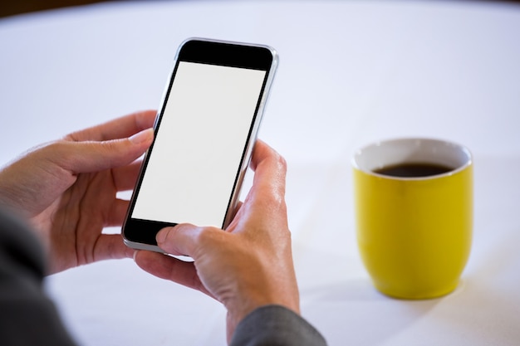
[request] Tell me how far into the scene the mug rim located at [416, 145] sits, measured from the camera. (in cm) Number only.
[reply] 70.9
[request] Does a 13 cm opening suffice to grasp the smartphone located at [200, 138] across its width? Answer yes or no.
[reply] yes
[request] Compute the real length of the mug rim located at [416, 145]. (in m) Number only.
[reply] 0.079
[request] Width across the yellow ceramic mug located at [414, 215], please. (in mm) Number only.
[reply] 73
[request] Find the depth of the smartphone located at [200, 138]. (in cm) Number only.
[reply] 69.3
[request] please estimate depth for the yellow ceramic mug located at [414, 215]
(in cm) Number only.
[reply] 66.4
